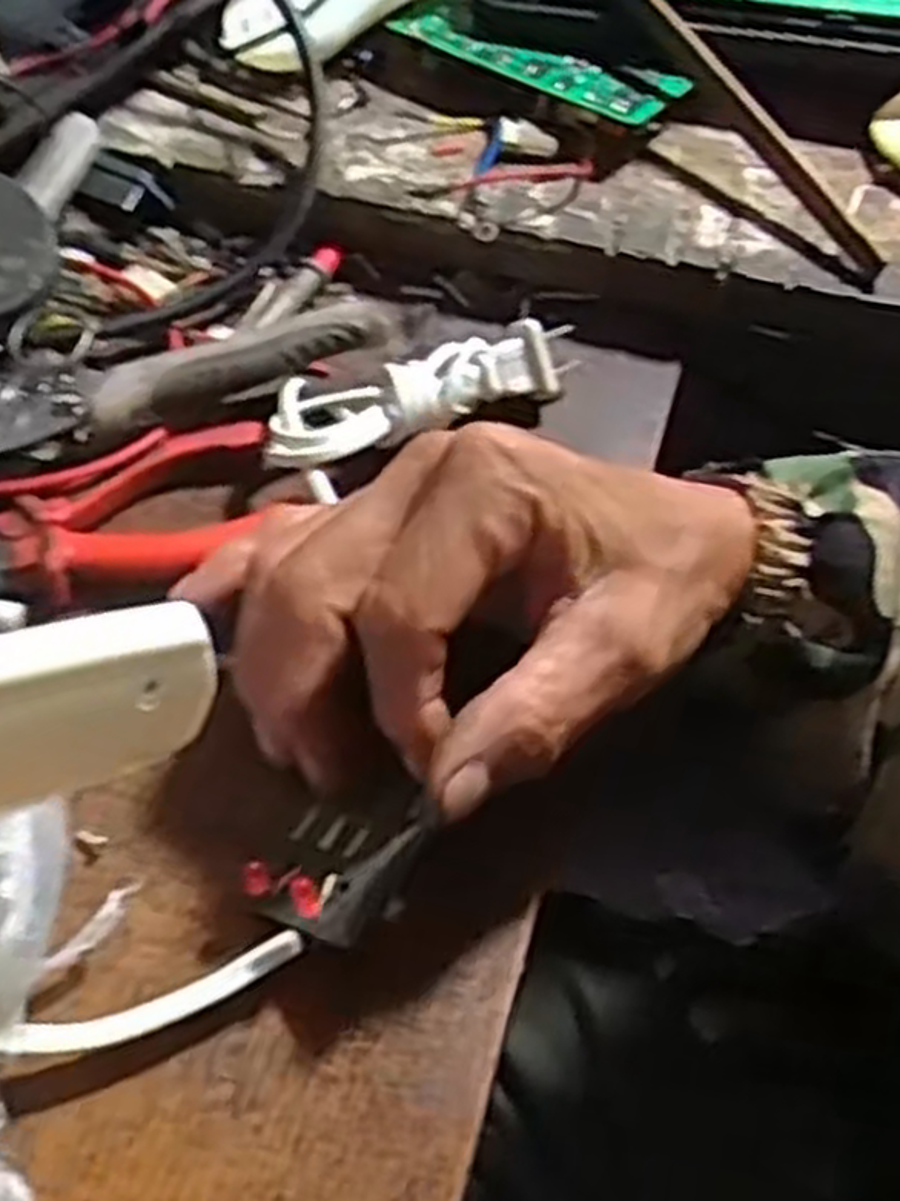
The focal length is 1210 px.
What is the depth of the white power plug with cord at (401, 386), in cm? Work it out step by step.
Edges: (268, 432), (555, 359)
Physical size ≈ 9.7 cm
Size in the image = sqrt((555 - 268)^2 + (432 - 359)^2) = 296 px
Distance = focal length * physical size / size in the image = 1210 * 9.7 / 296 = 39.7 cm
